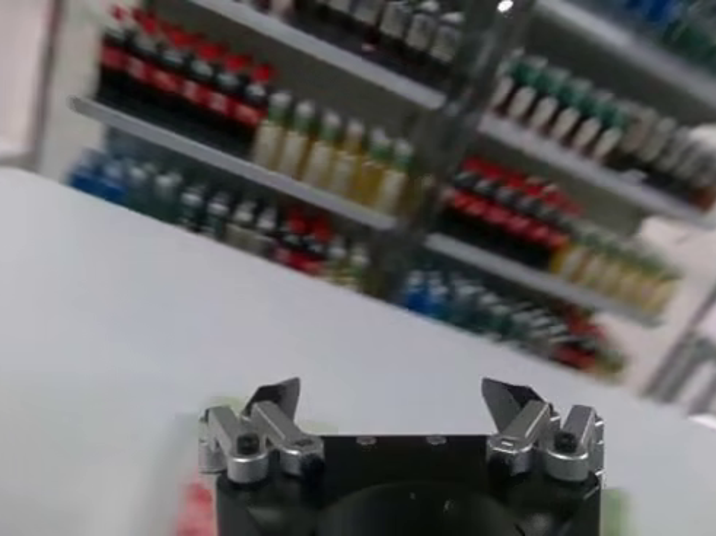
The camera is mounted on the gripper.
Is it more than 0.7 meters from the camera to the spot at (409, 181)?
yes
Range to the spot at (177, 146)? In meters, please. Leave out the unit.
1.26
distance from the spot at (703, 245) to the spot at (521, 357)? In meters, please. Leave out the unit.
1.39
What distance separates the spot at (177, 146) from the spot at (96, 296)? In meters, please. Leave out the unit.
0.99
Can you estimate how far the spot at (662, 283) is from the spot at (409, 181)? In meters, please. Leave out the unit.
0.91
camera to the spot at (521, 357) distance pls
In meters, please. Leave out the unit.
0.62
